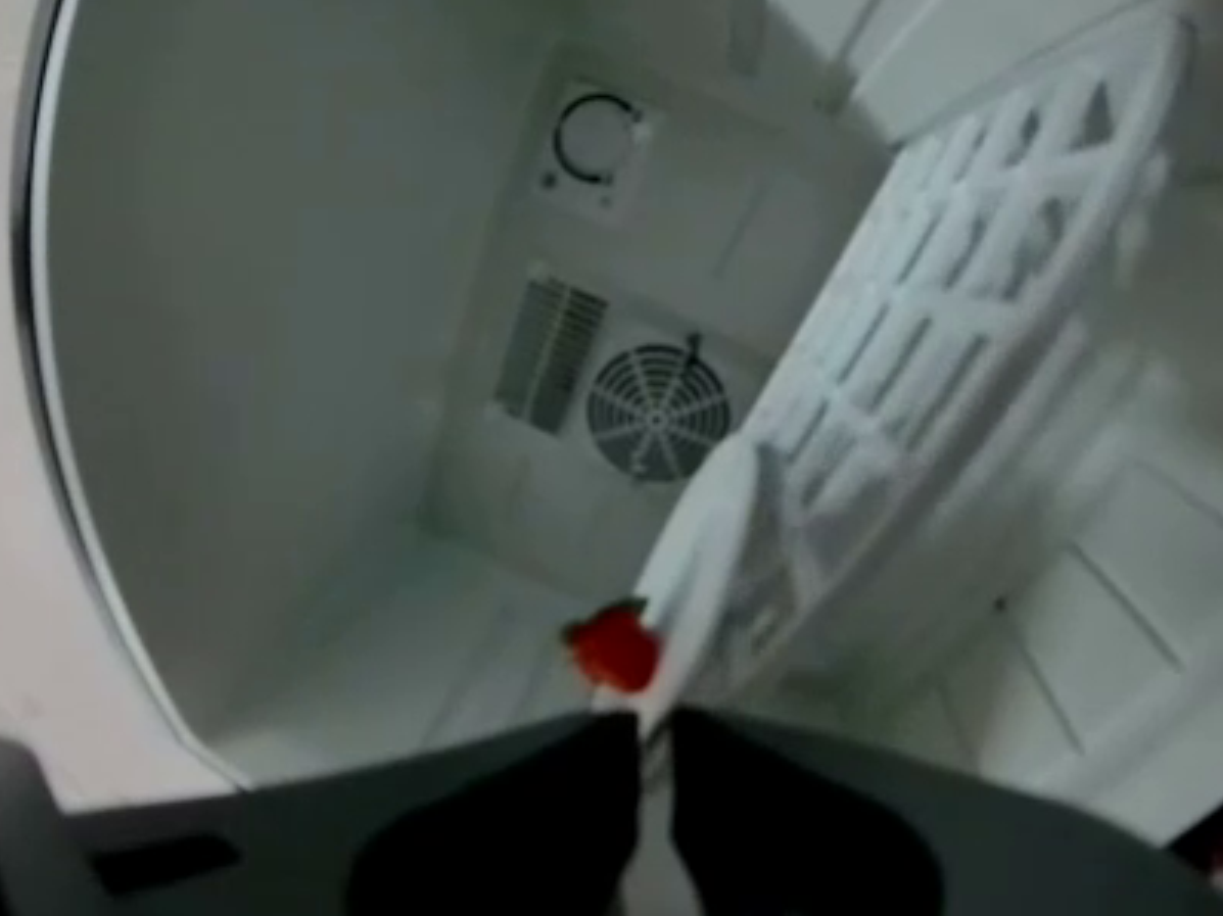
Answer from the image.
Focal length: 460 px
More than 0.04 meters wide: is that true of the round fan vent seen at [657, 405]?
Yes.

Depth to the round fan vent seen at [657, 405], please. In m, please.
I'd estimate 0.249 meters.

